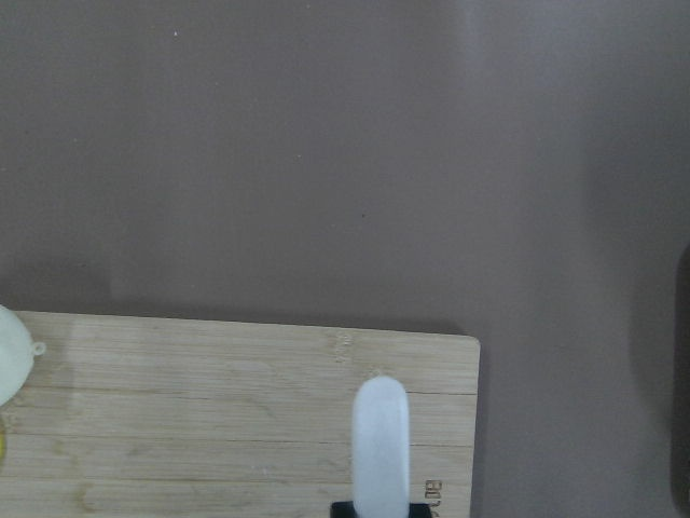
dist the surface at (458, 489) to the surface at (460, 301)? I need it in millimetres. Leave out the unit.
111
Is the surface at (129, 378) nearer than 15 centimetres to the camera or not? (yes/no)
No.
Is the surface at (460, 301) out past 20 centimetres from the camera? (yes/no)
Yes.
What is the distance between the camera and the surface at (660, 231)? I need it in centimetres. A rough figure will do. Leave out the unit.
34
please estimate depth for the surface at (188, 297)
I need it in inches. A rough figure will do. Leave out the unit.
12
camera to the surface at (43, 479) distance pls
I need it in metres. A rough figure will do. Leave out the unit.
0.26
